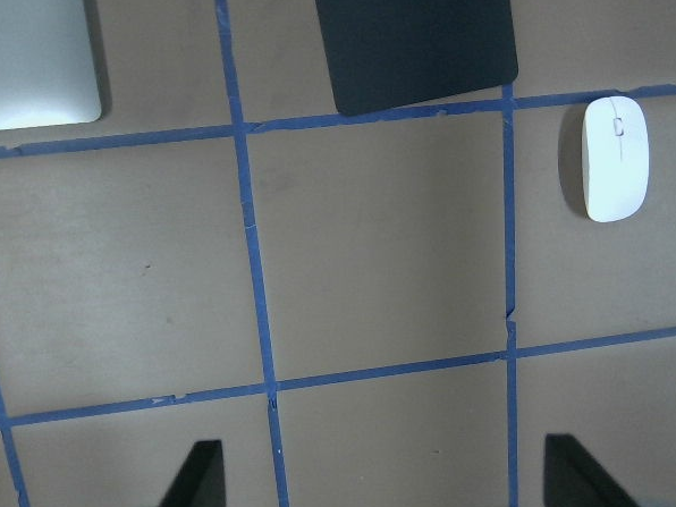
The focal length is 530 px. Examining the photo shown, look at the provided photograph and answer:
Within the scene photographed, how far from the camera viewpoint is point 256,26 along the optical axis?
0.439 metres

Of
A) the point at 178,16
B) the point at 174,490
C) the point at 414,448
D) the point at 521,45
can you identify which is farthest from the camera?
the point at 414,448

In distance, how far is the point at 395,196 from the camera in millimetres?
480

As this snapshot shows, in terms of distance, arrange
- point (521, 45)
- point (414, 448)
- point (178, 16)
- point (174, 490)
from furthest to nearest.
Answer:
point (414, 448) > point (521, 45) > point (178, 16) > point (174, 490)

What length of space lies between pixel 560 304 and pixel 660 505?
28.0 centimetres

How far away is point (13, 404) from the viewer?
48.2 centimetres

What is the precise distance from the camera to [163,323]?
482 millimetres

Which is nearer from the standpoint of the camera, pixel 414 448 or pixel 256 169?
pixel 256 169

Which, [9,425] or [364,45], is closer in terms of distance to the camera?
[364,45]

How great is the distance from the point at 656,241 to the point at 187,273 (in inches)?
17.74

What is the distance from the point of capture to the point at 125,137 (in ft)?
1.460

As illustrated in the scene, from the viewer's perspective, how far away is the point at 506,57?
0.464 meters

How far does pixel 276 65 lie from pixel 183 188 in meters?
0.132

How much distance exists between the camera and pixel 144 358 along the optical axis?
1.597ft

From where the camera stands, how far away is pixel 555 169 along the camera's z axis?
19.30 inches

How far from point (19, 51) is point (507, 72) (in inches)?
15.93

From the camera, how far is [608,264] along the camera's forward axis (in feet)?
1.692

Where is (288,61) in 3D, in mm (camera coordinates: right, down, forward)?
(-42, -162, 447)

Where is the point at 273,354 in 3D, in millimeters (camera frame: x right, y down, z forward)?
(-61, 96, 499)

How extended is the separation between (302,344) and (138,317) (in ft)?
0.494

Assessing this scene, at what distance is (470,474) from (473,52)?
0.416 m

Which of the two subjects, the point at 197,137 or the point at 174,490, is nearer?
the point at 174,490

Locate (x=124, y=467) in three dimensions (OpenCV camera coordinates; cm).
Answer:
(-20.6, 20.7, 50.7)
